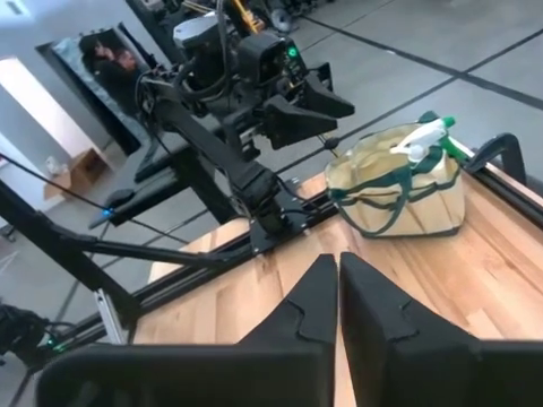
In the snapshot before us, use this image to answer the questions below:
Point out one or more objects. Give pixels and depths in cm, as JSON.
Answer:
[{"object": "green spray bottle", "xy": [424, 138], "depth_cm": 49.4}]

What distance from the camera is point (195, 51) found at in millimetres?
438

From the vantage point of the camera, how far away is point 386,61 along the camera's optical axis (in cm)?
369.6

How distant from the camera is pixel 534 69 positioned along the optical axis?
227.9 cm

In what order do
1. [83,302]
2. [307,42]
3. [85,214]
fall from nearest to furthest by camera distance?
[83,302], [85,214], [307,42]

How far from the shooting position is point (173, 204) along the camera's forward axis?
3.568 meters

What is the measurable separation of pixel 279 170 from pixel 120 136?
10.441 ft

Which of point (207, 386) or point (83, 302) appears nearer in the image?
point (207, 386)

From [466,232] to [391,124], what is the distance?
2294 mm

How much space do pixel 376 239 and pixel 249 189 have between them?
24.5 cm

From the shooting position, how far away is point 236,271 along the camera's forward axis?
0.757m

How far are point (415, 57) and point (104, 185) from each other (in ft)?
13.882

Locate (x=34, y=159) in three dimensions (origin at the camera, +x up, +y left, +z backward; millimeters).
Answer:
(604, 3269, -5329)

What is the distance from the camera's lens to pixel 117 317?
763 mm

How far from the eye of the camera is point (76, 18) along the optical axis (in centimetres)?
513.6

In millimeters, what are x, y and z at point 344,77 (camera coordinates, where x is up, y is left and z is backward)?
(1379, -802, -3948)

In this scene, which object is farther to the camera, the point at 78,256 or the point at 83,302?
the point at 83,302

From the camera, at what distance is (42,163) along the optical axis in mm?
5398
